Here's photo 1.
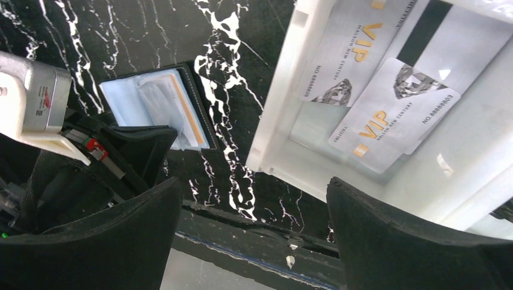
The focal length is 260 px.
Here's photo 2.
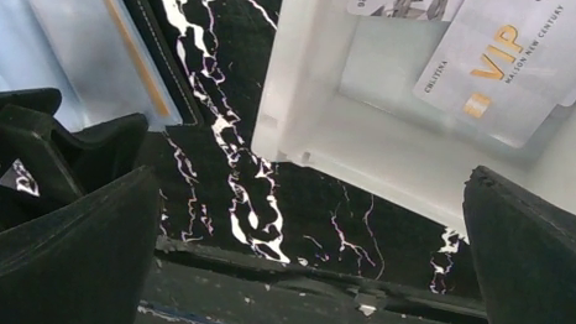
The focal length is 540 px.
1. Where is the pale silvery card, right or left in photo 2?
Right
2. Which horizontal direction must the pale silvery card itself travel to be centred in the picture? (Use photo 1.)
Left
